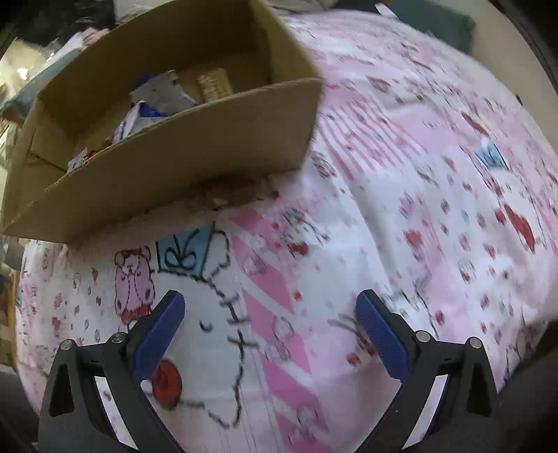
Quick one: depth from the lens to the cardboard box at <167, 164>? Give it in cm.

11

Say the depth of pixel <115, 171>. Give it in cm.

9

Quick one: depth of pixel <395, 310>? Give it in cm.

11

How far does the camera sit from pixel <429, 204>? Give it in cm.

13

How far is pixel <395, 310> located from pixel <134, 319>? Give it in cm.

18

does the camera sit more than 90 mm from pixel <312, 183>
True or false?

true

